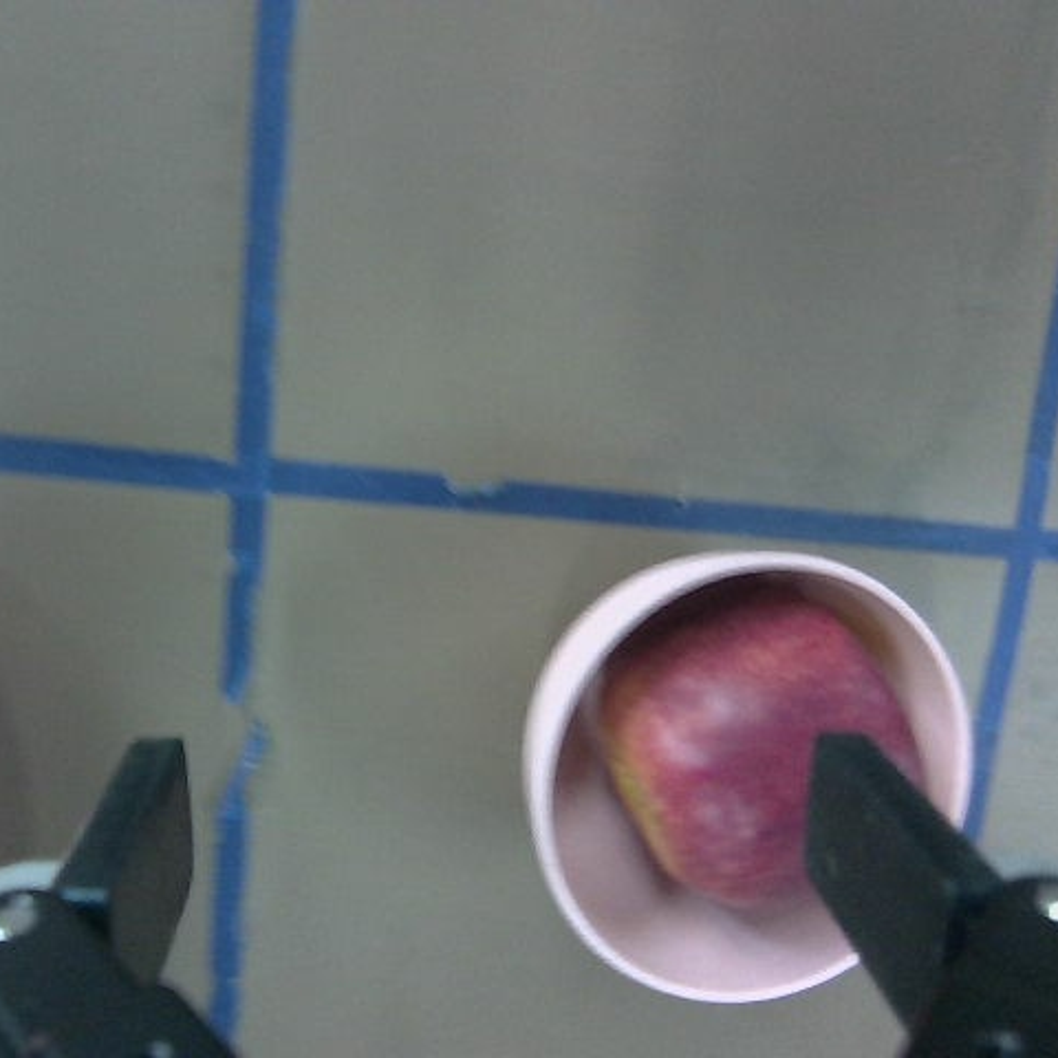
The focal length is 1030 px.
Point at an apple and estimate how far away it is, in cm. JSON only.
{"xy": [719, 695], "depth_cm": 25.0}
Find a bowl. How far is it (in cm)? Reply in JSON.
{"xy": [684, 946], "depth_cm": 27.5}
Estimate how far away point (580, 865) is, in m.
0.27
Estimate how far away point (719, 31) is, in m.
0.28
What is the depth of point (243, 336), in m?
0.27
